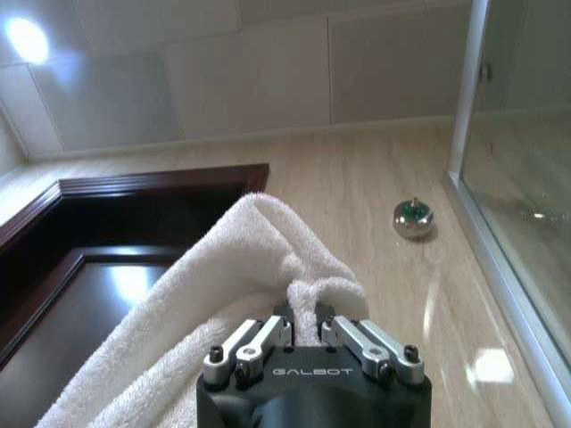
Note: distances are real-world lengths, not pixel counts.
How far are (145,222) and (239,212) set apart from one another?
0.892 metres

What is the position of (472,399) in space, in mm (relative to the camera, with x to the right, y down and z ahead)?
(273, 201, 426)

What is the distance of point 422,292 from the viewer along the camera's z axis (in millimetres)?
564

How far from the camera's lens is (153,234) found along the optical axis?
1.007 m

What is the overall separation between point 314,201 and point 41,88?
1.236m

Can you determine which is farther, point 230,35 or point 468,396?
point 230,35

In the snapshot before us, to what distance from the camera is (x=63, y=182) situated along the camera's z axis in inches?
42.98

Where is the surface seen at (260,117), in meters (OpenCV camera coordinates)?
(-0.111, -0.301, 1.137)

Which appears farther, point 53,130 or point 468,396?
point 53,130

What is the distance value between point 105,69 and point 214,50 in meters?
0.462

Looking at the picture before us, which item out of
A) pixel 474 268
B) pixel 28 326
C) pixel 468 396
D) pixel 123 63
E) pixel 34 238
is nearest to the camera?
pixel 468 396

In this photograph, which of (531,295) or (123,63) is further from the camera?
(123,63)

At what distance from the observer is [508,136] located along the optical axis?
22.91 inches

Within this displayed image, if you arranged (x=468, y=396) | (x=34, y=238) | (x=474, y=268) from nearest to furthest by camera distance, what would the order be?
1. (x=468, y=396)
2. (x=474, y=268)
3. (x=34, y=238)

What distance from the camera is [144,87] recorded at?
3.764 ft

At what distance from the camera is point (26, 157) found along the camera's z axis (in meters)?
1.360

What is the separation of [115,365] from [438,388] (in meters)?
0.446

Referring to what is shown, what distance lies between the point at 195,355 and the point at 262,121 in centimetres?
100.5

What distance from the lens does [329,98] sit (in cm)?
107.2

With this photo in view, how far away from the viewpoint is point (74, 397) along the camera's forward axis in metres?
0.182

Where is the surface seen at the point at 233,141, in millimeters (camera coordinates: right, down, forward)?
(-226, -239, 1184)

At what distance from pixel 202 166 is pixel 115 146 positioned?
1.636 ft

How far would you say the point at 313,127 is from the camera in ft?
3.703
